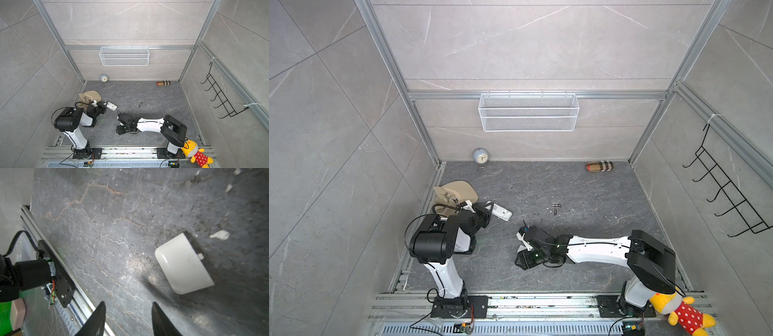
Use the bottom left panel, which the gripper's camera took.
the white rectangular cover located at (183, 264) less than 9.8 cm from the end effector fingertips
yes

